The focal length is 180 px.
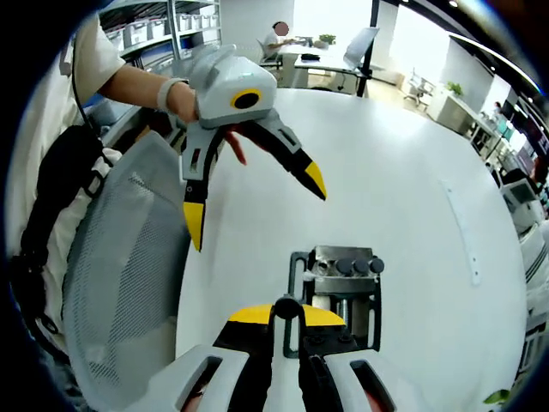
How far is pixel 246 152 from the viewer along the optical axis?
0.378m

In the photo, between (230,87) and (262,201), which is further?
(262,201)

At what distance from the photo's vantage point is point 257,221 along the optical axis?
0.963 ft

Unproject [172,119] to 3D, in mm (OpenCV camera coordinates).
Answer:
(-828, -752, 1036)

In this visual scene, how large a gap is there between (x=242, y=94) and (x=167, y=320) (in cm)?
32.6

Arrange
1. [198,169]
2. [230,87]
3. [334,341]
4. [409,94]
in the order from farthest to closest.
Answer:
[409,94] > [198,169] > [230,87] > [334,341]

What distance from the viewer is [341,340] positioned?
0.208 feet

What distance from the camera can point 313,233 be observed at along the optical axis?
0.930 ft

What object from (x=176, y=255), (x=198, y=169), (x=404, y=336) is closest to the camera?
(x=198, y=169)

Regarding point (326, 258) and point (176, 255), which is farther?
point (176, 255)

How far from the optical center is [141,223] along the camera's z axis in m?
0.236

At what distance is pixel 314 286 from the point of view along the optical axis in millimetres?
202

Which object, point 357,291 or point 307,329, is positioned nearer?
point 307,329

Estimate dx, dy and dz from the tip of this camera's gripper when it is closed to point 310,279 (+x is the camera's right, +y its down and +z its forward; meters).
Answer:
(0.029, 0.011, 0.085)

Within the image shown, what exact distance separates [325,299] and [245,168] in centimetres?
27.9

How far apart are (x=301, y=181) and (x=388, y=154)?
12.70 inches

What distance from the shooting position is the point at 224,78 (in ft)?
0.354

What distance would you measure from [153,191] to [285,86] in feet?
8.686

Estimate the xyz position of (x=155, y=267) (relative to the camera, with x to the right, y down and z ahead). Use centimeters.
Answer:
(-20.7, 7.8, 23.7)

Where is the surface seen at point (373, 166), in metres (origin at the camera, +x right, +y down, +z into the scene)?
(0.206, -0.122, 0.366)

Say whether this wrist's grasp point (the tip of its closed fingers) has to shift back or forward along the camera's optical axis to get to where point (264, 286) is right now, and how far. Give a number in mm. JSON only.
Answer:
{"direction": "forward", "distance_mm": 117}

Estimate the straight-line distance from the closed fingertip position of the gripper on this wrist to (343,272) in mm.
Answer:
92

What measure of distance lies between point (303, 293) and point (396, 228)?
0.677 feet

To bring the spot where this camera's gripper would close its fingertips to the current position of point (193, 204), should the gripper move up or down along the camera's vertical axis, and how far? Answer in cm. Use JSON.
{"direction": "up", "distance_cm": 7.6}

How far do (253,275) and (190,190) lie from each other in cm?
14.9

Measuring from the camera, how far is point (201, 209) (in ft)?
0.529

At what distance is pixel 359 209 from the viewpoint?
0.306 m
